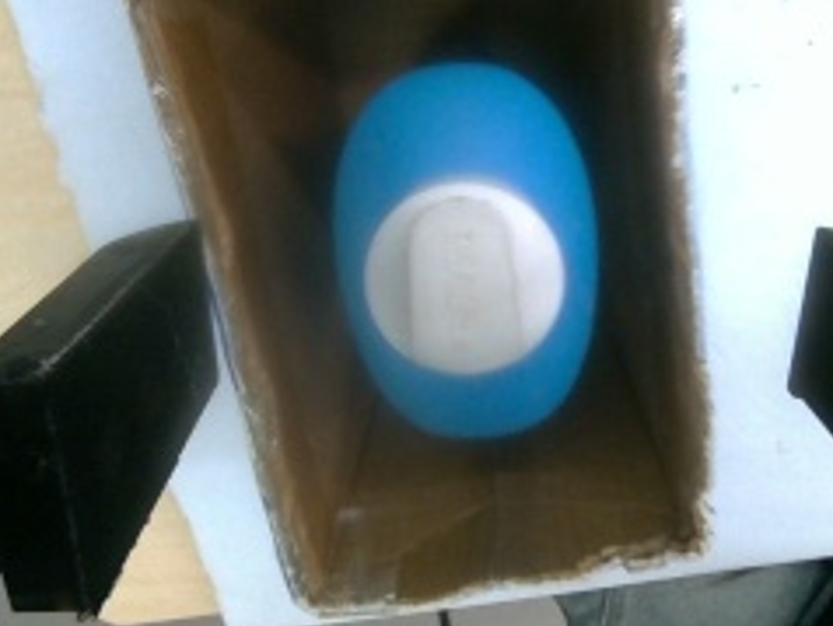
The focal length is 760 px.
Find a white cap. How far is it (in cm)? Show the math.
Position in the image: (467, 267)
Edges: (365, 278), (565, 278)
Span in the image = 565 − 365 = 200 px
True span ≈ 3.3 cm
Depth = focal length × true span ÷ span in the image = 760 × 3.3 ÷ 200 = 12.5 cm
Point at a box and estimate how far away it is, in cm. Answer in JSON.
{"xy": [264, 5], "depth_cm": 21.7}
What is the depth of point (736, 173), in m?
0.305
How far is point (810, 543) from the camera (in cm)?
34.6
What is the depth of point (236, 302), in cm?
16.2
